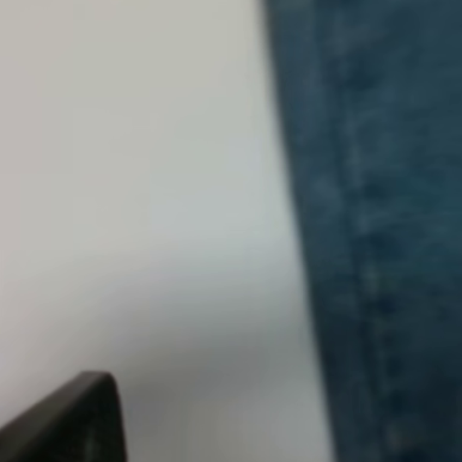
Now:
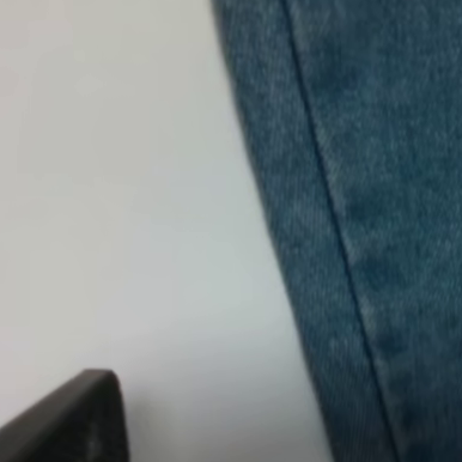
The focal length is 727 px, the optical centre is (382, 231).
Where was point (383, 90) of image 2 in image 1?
[402, 93]
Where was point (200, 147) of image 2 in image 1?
[241, 126]
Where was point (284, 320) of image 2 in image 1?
[296, 275]
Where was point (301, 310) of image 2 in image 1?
[311, 269]
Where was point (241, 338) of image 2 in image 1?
[259, 286]
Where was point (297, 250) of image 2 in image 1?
[314, 219]
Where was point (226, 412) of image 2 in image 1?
[240, 345]
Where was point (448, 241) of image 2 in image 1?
[443, 225]
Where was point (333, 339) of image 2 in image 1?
[336, 296]
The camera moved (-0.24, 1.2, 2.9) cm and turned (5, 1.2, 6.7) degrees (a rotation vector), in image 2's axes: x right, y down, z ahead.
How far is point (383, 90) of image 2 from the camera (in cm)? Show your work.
In image 1: (402, 93)
Lens distortion: small
Without the rotation = (402, 93) rotated by (-5, -1.2, -6.7) degrees = (374, 157)
Shift in y = 157 - 90 = 67 px
Pixels from centre = 157 - 231 = -74 px
Depth = (focal length * move down - pixels from centre * move ahead) / shift = (727 * 1.2 - (-74) * 2.9) / 67 = (872.4 - (-214.6)) / 67 = 1087 / 67 = 16.2 cm
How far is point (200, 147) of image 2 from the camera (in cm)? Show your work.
In image 1: (241, 126)
Lens distortion: small
Without the rotation = (241, 126) rotated by (-5, -1.2, -6.7) degrees = (219, 208)
Shift in y = 208 - 147 = 61 px
Pixels from centre = 208 - 231 = -23 px
Depth = (focal length * move down - pixels from centre * move ahead) / shift = (727 * 1.2 - (-23) * 2.9) / 61 = (872.4 - (-66.7)) / 61 = 939.1 / 61 = 15.4 cm
